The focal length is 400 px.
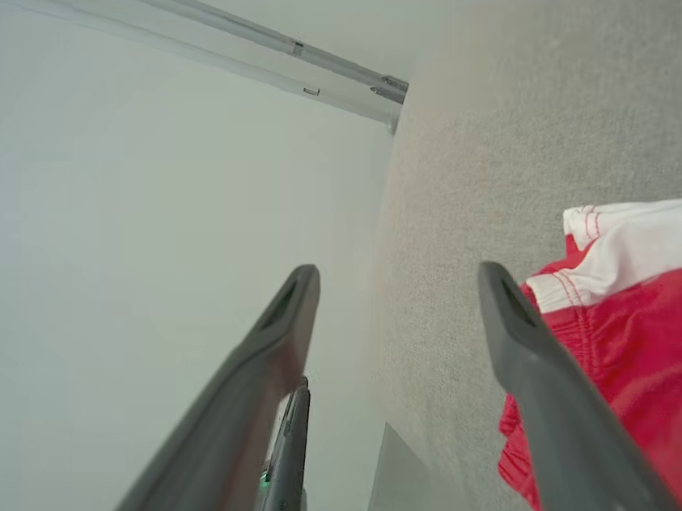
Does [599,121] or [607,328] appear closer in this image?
[607,328]

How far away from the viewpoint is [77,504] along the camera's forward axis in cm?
88.1

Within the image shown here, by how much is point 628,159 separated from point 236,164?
0.86 metres

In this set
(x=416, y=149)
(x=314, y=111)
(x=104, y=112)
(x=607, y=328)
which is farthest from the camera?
(x=314, y=111)

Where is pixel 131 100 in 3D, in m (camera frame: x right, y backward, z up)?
(-0.440, -0.870, 0.327)

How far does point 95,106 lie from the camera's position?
2.760 feet

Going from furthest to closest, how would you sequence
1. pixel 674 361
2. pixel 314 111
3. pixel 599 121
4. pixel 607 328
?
1. pixel 314 111
2. pixel 599 121
3. pixel 607 328
4. pixel 674 361

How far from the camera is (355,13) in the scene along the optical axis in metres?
0.95

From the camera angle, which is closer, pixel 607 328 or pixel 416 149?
pixel 607 328

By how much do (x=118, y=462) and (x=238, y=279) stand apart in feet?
1.53

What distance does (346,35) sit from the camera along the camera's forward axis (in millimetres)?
1044

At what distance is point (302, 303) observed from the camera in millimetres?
97

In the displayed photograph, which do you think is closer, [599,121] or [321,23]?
[599,121]

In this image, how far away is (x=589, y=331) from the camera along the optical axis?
162 millimetres

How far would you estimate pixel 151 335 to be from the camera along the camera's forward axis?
36.57 inches

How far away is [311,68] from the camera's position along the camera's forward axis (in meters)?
1.17

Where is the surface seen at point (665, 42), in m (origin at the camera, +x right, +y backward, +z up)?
(0.167, -0.182, 0.110)

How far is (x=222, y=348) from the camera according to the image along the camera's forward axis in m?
0.95

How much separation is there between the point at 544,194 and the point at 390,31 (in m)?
0.90

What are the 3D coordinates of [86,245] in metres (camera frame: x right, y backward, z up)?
(-0.536, -0.889, 0.022)

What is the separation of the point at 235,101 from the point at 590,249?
2.984ft

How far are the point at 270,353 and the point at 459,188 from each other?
0.30 m

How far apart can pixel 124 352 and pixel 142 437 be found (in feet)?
0.64
